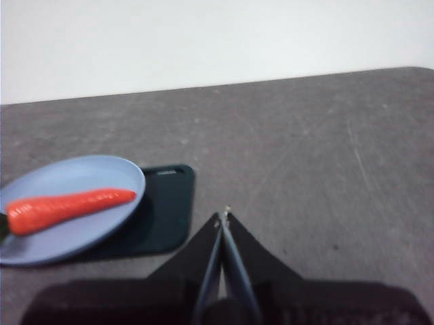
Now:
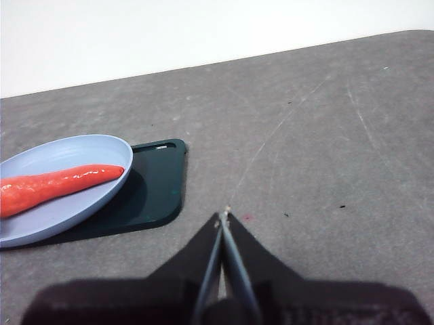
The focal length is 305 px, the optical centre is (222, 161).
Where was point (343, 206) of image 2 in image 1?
[336, 247]
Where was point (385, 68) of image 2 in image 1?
[384, 107]
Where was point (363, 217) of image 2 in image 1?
[354, 259]
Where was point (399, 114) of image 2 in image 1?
[394, 156]
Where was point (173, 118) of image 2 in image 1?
[182, 141]
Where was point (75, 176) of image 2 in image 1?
[90, 199]
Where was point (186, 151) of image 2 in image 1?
[194, 178]
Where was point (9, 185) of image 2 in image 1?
[28, 205]
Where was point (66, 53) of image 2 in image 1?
[80, 66]
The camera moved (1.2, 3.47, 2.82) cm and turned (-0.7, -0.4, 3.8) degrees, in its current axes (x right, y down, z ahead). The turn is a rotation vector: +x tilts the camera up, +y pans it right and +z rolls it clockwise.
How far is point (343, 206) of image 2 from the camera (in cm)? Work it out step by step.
Match in image 1: (336, 247)
Lens distortion: small
Corrected for the turn = (336, 247) rotated by (0.7, 0.4, -3.8) degrees = (343, 235)
Disparity in y = 235 − 206 = 29 px
Pixels from centre = 235 − 161 = 74 px
Depth = (focal length × move down − pixels from centre × move ahead) ÷ disparity = (305 × 3.47 − 74 × 2.82) ÷ 29 = (1058.35 − 208.68) ÷ 29 = 849.67 ÷ 29 = 29.3 cm
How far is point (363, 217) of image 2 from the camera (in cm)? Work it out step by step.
Match in image 1: (354, 259)
Lens distortion: small
Corrected for the turn = (354, 259) rotated by (0.7, 0.4, -3.8) degrees = (362, 246)
Disparity in y = 246 − 217 = 29 px
Pixels from centre = 246 − 161 = 85 px
Depth = (focal length × move down − pixels from centre × move ahead) ÷ disparity = (305 × 3.47 − 85 × 2.82) ÷ 29 = (1058.35 − 239.7) ÷ 29 = 818.65 ÷ 29 = 28.2 cm
